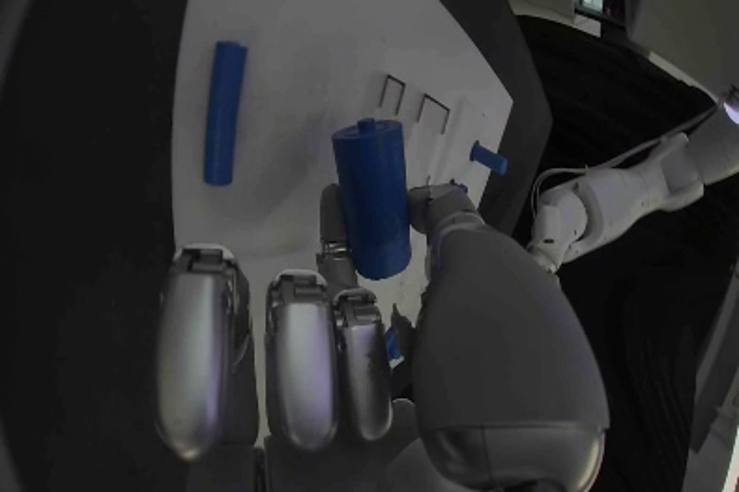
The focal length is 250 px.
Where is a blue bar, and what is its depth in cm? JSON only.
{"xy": [223, 115], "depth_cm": 8.5}
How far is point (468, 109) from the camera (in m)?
0.242
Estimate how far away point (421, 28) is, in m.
0.158
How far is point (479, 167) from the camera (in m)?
0.320
